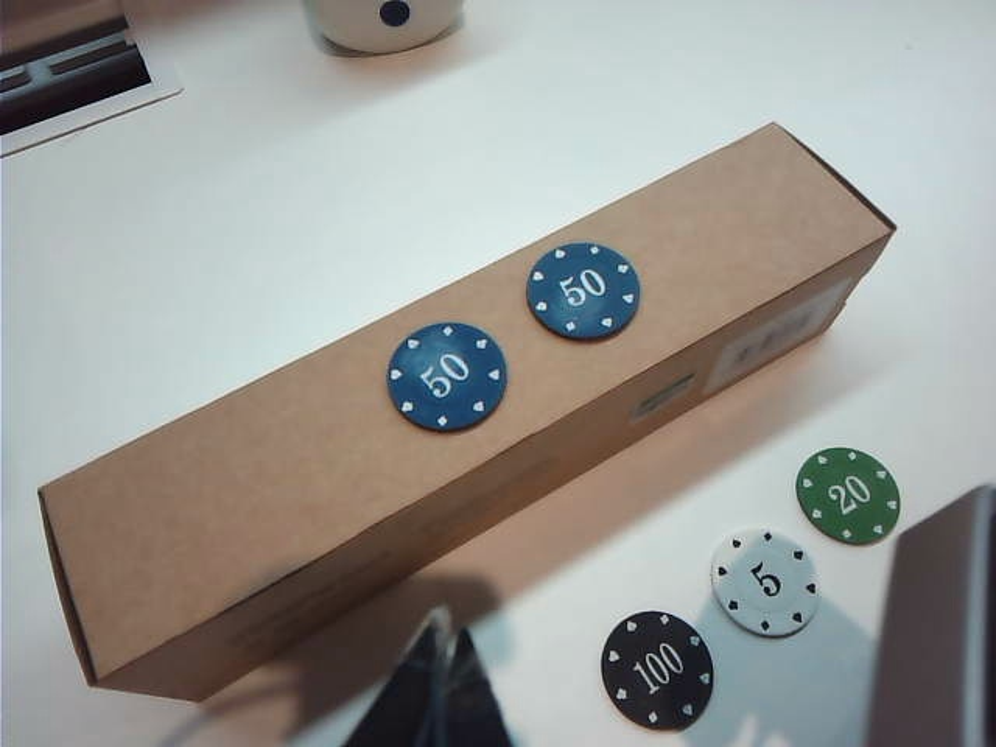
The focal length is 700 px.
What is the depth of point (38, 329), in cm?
31.7
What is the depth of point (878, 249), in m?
0.260
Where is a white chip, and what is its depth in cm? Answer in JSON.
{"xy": [766, 590], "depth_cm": 26.1}
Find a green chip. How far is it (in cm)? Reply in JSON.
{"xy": [848, 494], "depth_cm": 27.7}
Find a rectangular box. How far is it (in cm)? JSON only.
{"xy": [229, 529], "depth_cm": 20.8}
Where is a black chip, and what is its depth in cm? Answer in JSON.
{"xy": [659, 673], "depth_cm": 25.0}
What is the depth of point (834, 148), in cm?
35.8
